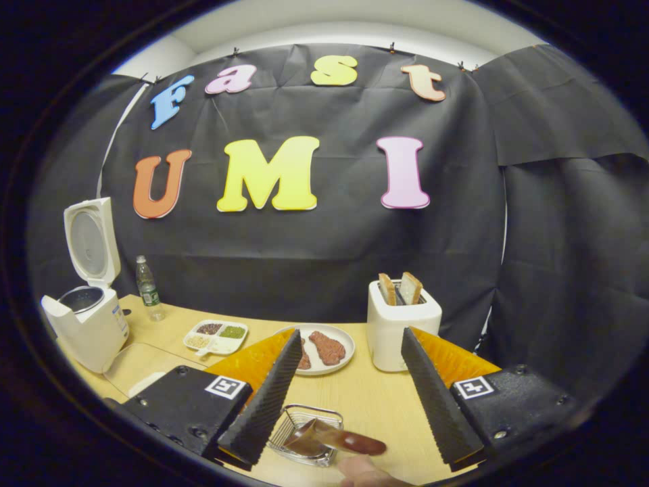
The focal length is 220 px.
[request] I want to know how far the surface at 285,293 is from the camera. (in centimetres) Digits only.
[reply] 69.9
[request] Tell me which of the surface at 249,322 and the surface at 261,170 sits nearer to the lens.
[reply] surface at 249,322
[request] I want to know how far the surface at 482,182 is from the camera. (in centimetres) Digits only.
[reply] 64.2
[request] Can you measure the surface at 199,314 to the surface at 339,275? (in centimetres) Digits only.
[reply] 49.8
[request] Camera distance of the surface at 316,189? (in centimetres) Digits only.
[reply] 68.9
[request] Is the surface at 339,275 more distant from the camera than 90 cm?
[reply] No.
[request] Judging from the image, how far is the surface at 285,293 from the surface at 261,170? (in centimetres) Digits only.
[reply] 47.8
